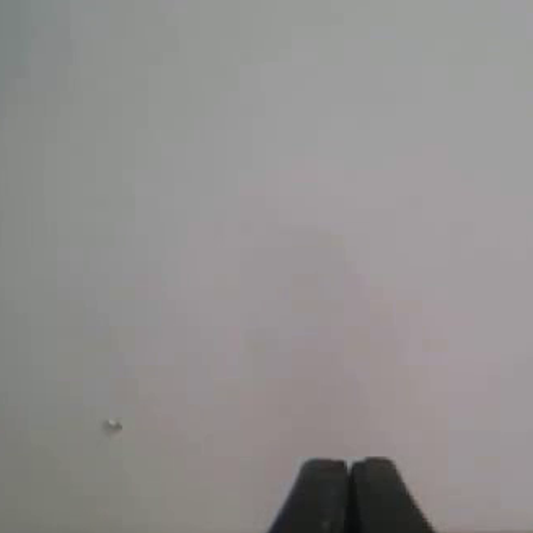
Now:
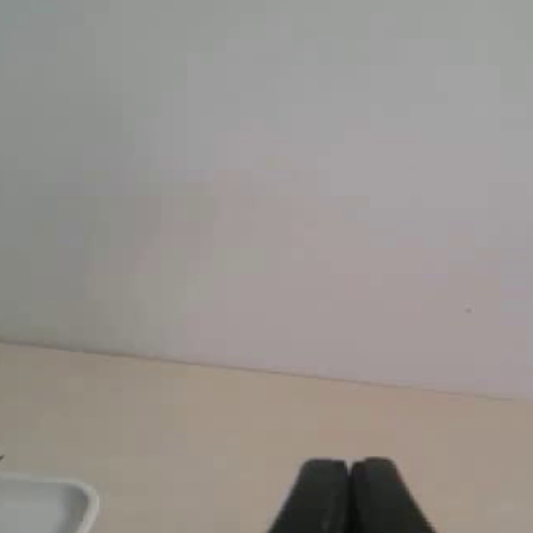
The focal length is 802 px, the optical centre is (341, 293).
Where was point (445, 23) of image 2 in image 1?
out of view
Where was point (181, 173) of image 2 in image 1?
[404, 361]
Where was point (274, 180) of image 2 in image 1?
[491, 349]
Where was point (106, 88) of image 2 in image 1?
[326, 302]
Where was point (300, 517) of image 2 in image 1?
on the gripper
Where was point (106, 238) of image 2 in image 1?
[350, 431]
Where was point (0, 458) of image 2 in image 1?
out of view
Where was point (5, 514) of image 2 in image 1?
out of view
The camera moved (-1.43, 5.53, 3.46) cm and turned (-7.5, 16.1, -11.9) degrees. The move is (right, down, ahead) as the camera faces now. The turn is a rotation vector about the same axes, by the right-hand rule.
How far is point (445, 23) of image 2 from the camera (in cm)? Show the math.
In image 1: out of view, so can't triangulate
Estimated depth: about 59.1 cm
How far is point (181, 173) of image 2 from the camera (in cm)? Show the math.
In image 1: (404, 361)
Lens distortion: small
With the camera's turn undone = (404, 361) rotated by (7.5, -16.1, 11.9) degrees = (173, 244)
Disparity in y = 244 - 173 = 71 px
Pixels from centre = 244 - 293 = -49 px
Depth = (focal length * move down - pixels from centre * move ahead) / disparity = (802 * 5.53 - (-49) * 3.46) / 71 = (4435.06 - (-169.54)) / 71 = 4604.6 / 71 = 64.9 cm
